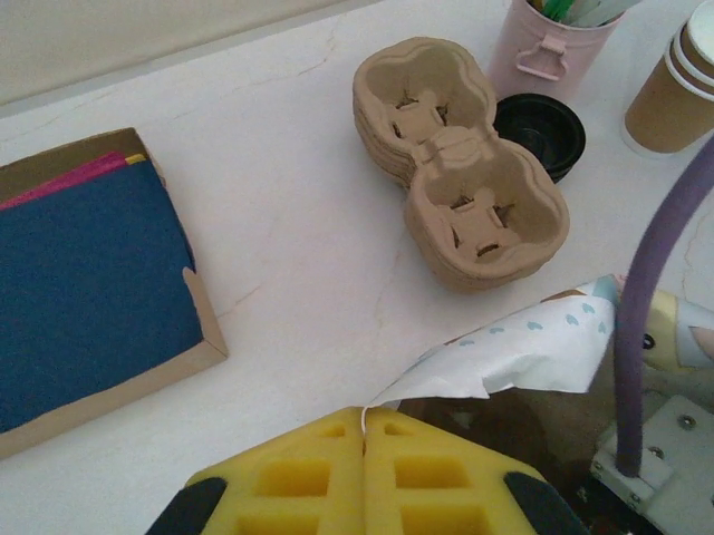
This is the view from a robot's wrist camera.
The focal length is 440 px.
Give me the depth of the spot at pixel <204, 276>. Give it in cm. 38.0
50 centimeters: is the spot at pixel <570, 58> farther than that from the camera? No.
what depth is the spot at pixel <0, 152> at
Give it in cm. 42.5
Need depth of the spot at pixel <628, 322> from the camera. Give it in cm. 11.5
So how far away from us is the spot at pixel <577, 195> in this picture in cm? 41.8
Need the farther of the spot at pixel <692, 460> and the spot at pixel <195, 169> from the camera. spot at pixel <195, 169>
Taking depth into account, what's the distance between the spot at pixel <692, 460> and the spot at pixel <570, 58> in cm? 33.0
